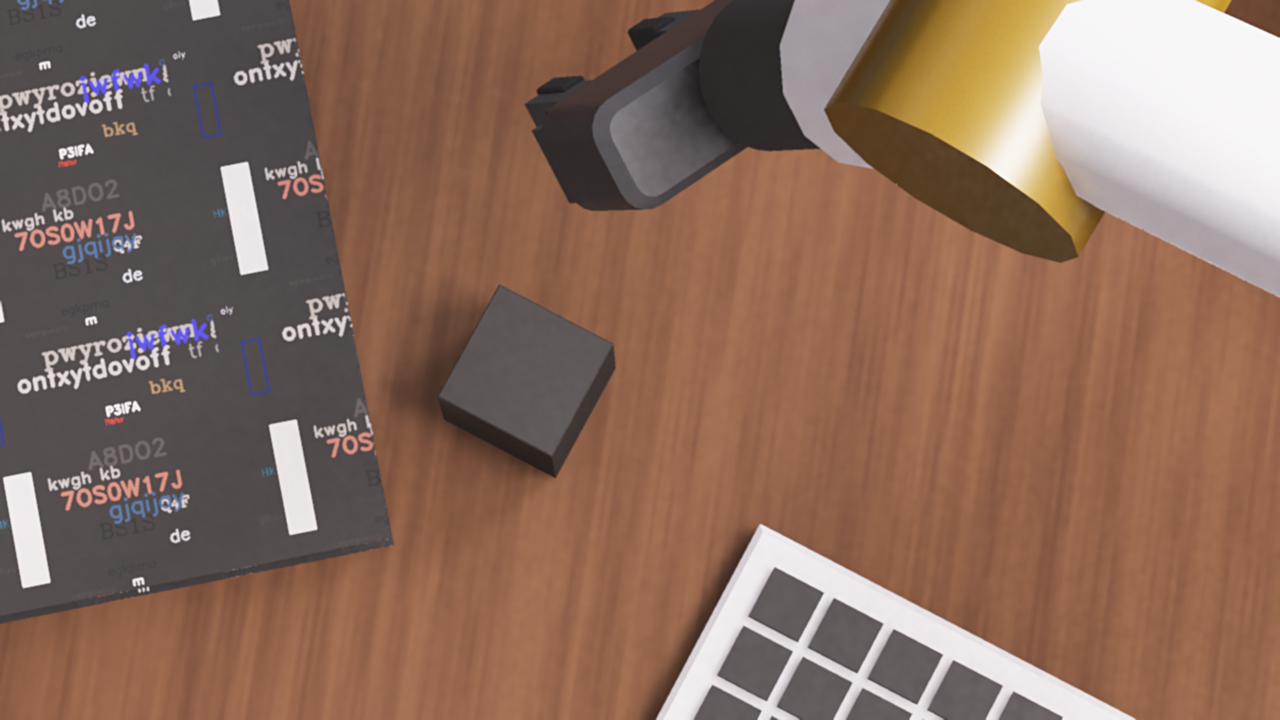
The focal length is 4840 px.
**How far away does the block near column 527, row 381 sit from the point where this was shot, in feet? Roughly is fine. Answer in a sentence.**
The distance between the lens and the block near column 527, row 381 is 4 feet.

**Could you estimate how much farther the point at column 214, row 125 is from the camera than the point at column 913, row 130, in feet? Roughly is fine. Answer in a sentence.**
In this image, the point at column 214, row 125 is behind the point at column 913, row 130 by roughly 1 foot.

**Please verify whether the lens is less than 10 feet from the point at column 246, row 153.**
Yes.

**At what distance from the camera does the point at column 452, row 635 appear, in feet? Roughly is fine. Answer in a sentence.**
The point at column 452, row 635 lies at roughly 5 feet from the camera.

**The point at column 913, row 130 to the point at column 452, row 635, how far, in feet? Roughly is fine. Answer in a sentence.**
From the point at column 913, row 130 to the point at column 452, row 635 it is 1 foot.

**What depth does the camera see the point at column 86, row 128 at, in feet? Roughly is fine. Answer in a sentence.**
The range from the camera to the point at column 86, row 128 is 5 feet.

